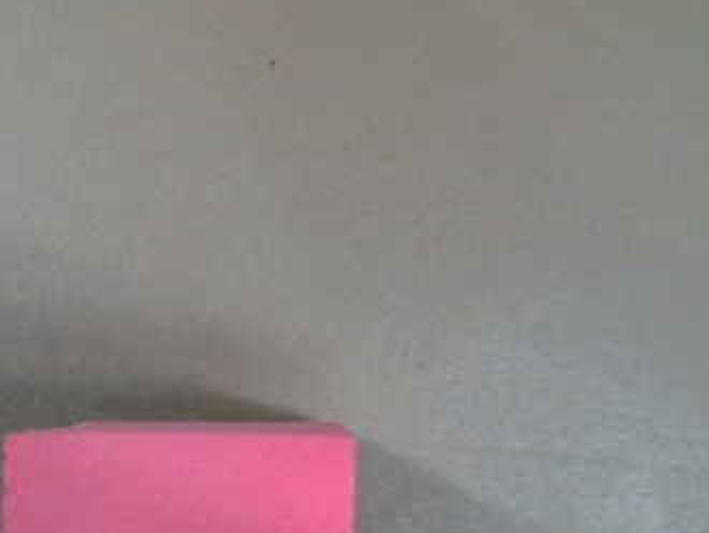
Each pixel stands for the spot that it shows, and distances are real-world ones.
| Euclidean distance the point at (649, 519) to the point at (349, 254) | 10 cm. |
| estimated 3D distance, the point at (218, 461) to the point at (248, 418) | 8 cm. |
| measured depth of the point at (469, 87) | 23 cm. |
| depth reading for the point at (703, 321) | 22 cm. |
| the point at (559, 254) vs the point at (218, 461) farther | The point at (559, 254). |
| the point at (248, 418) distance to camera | 21 cm. |
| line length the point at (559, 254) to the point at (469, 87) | 5 cm. |
